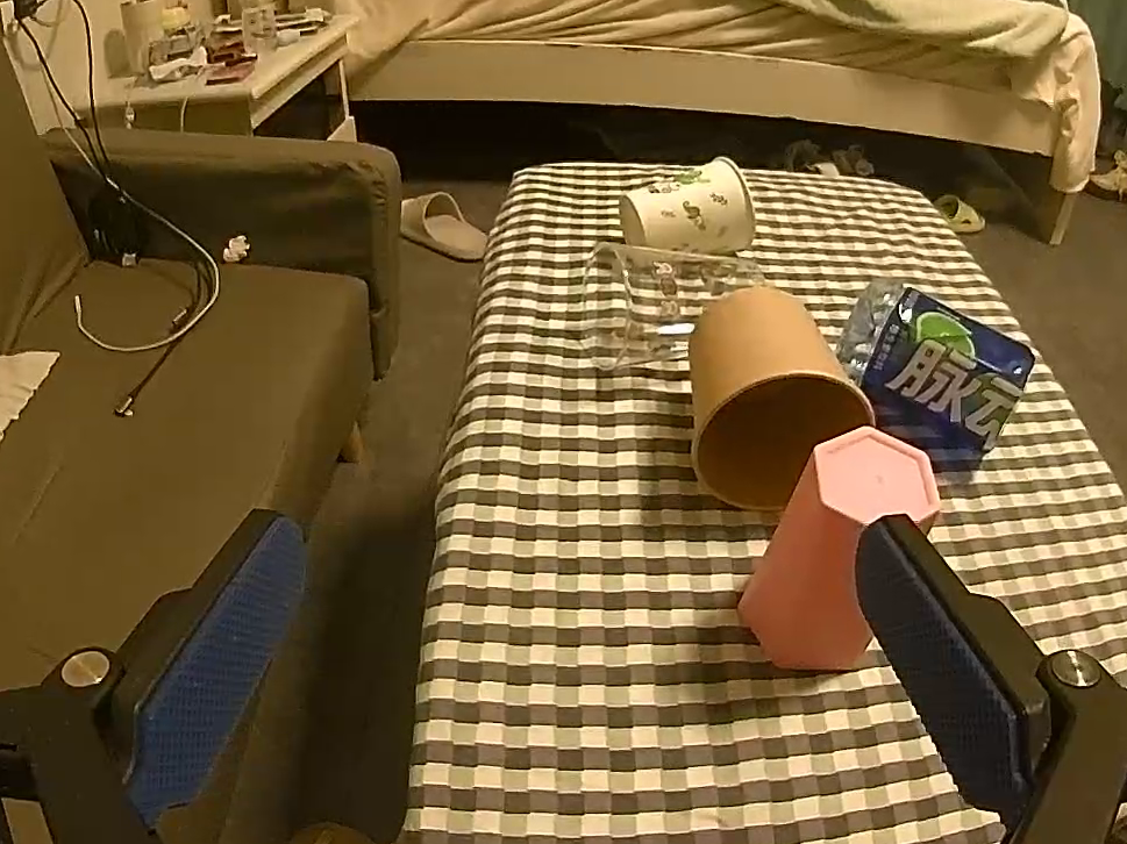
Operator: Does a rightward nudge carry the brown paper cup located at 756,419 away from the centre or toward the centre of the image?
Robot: away from the centre
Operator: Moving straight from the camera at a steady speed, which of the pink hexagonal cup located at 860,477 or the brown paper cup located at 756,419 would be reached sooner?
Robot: the pink hexagonal cup
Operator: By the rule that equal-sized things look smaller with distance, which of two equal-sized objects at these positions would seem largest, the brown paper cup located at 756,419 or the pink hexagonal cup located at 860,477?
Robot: the pink hexagonal cup
